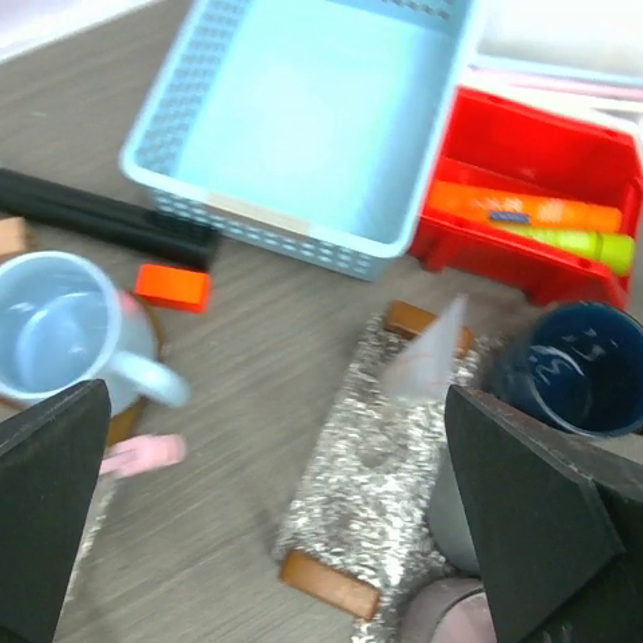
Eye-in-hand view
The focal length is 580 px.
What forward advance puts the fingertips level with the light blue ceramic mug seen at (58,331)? 184 millimeters
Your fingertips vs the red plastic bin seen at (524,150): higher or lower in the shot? Lower
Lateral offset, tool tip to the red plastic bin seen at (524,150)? Right 198 millimeters
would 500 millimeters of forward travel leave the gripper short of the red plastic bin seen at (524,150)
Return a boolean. False
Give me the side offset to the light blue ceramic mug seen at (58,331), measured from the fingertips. Left 161 millimeters
